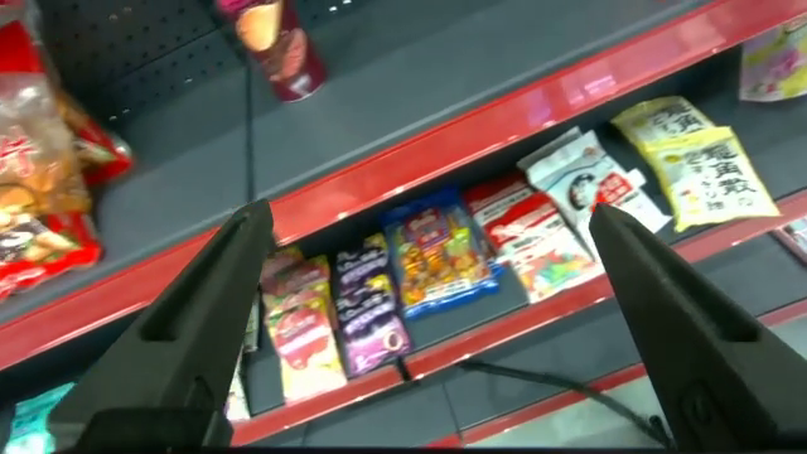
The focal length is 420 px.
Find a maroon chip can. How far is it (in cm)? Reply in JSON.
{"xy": [272, 37], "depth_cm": 39.6}
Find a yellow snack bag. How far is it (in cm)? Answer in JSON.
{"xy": [713, 187], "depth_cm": 65.3}
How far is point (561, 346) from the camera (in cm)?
98.5
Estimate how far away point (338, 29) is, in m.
0.52
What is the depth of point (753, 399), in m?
0.07
